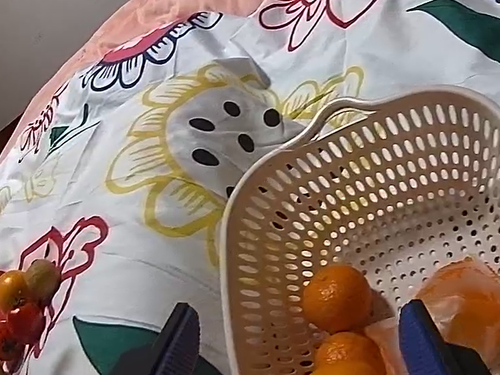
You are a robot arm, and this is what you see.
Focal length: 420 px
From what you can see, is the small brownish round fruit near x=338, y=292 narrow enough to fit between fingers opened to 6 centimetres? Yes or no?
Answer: yes
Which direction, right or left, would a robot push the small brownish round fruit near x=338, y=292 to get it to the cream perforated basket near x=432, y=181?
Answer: right
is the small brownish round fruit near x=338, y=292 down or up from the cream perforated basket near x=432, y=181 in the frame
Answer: down
